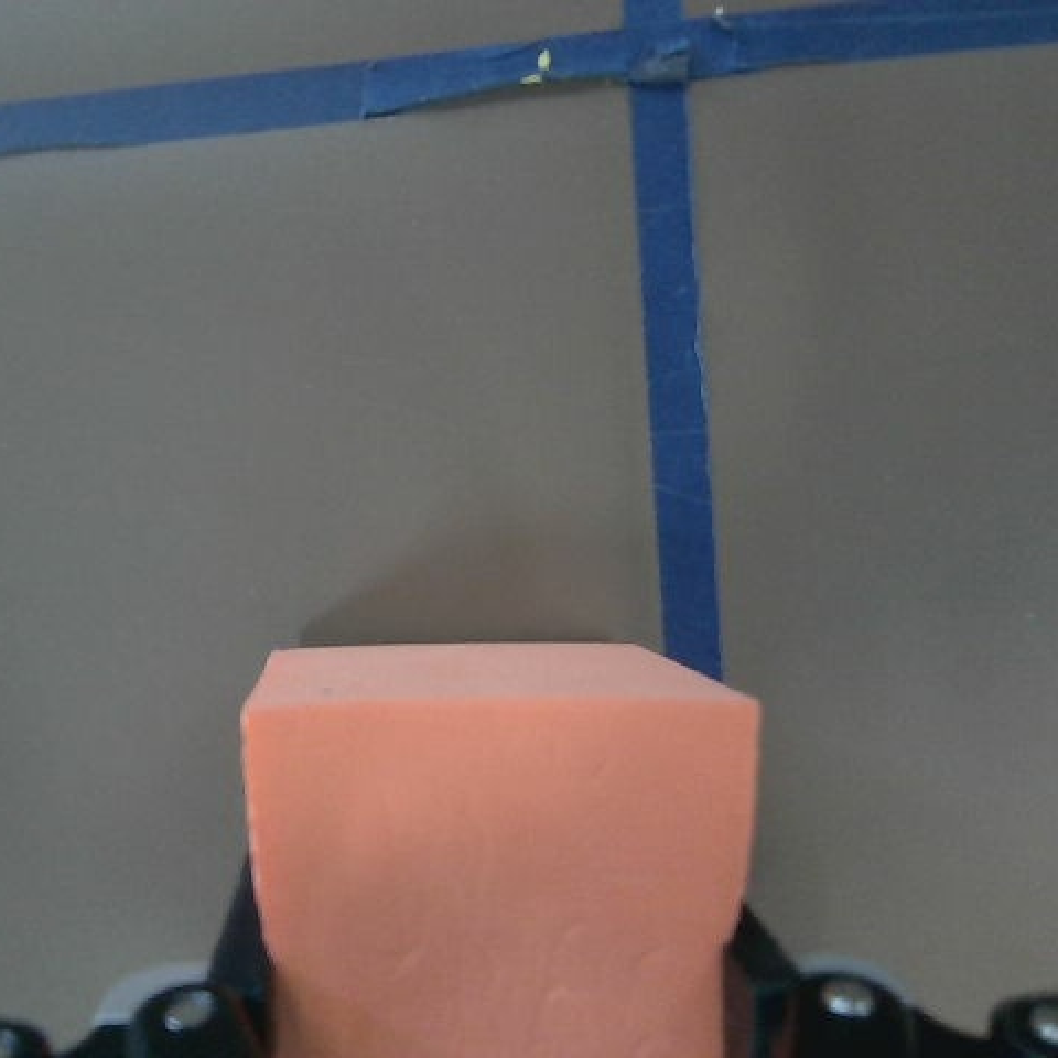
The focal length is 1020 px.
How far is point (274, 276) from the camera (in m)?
0.180
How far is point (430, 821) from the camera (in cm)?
11.9
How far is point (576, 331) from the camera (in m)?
0.178
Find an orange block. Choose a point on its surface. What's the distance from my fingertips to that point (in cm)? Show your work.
Where the fingertips would meet: pixel (475, 901), depth ≈ 16.0 cm
Orange block: pixel (499, 832), depth ≈ 12.0 cm
Forward = object depth - fingertip depth = 12.0 - 16.0 = -4.0 cm
Right of the fingertips ≈ 0.0 cm
Down from the fingertips ≈ -2.3 cm
Distance = sqrt(forward^2 + right^2 + down^2) = sqrt((-4.0)^2 + 0.0^2 + (-2.3)^2) = 4.6 cm
